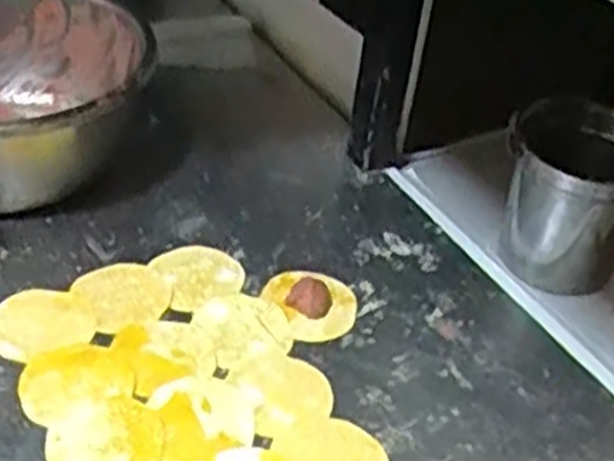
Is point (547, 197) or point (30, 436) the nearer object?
point (30, 436)

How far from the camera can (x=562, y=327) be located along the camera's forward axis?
0.779 metres

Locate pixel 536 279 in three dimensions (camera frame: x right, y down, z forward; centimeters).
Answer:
(21.2, 4.5, 84.0)

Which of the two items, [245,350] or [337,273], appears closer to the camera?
[245,350]

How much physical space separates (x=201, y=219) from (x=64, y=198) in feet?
0.411

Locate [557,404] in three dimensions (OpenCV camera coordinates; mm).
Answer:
(194, 135, 702)

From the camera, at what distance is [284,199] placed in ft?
2.848

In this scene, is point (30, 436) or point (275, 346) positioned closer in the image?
point (30, 436)

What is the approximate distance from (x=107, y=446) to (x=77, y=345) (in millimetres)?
104

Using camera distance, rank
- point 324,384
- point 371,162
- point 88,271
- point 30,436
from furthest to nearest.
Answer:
point 371,162 > point 88,271 > point 324,384 > point 30,436

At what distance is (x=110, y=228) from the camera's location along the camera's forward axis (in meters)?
0.812

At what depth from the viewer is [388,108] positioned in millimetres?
886

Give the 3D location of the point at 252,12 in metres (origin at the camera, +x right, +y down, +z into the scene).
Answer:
(-0.068, -0.270, 1.120)

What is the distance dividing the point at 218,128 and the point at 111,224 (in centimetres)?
31.2

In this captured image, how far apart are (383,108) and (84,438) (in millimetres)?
433

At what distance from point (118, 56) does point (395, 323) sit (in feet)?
1.328

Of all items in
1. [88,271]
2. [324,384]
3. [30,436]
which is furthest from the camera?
[88,271]

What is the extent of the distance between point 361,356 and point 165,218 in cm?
23.2

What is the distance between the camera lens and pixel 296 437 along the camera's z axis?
0.652 metres

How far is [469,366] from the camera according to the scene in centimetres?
72.9

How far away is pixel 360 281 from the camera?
2.610 ft

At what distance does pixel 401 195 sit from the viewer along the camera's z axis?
91.0 centimetres

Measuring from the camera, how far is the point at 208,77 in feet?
3.423
